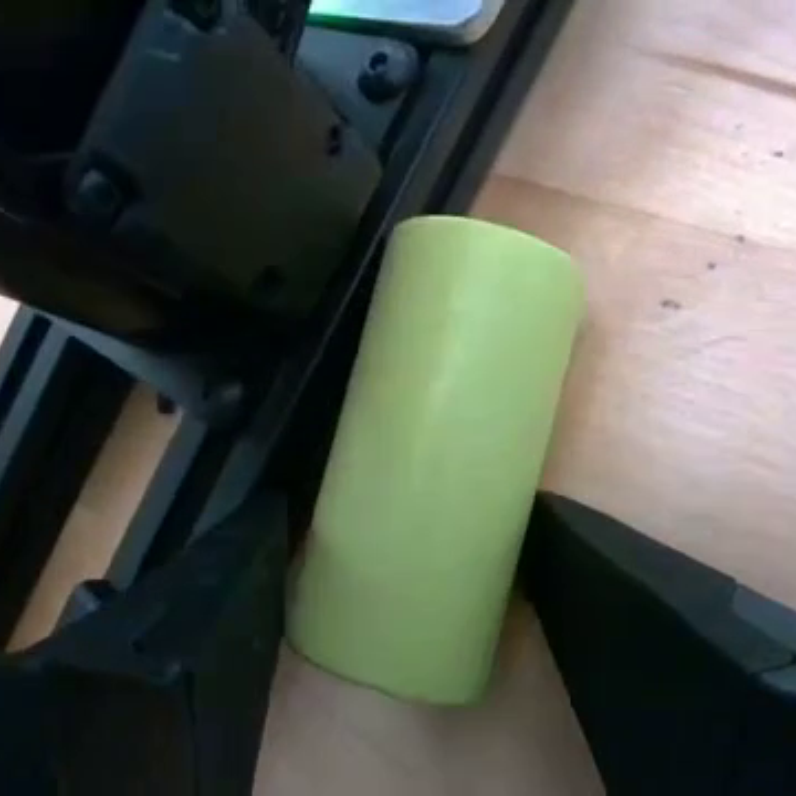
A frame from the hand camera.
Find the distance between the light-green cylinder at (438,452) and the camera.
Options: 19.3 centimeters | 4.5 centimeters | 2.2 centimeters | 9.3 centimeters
9.3 centimeters
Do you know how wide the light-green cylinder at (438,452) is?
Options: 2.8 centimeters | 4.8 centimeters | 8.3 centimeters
2.8 centimeters
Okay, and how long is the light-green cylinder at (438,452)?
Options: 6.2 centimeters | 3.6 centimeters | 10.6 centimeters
6.2 centimeters
